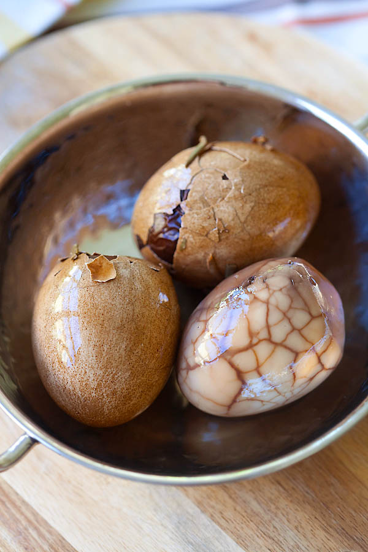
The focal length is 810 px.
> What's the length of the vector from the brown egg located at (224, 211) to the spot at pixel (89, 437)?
7.3 cm
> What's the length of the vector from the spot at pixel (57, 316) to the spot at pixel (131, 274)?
2.3 cm
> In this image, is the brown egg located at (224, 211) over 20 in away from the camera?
no
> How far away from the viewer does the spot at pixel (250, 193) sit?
23.0 cm
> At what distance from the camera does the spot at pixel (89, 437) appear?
22.3 cm
